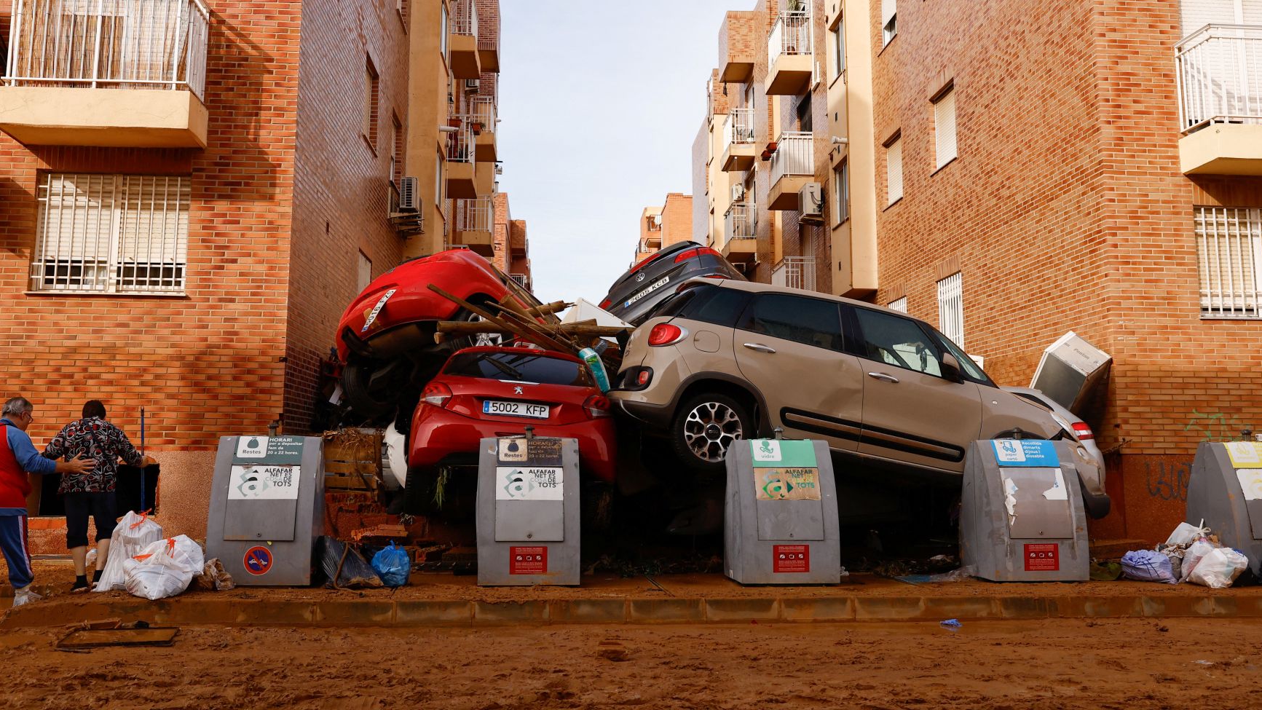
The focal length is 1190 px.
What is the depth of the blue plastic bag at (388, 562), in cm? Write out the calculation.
Edges: (382, 548), (405, 584)
True size: about 30.5 cm
Size in pixels = sqrt((405 - 382)^2 + (584 - 548)^2) = 43 px
Distance = focal length * true size / size in pixels = 1190 * 30.5 / 43 = 844.1 cm
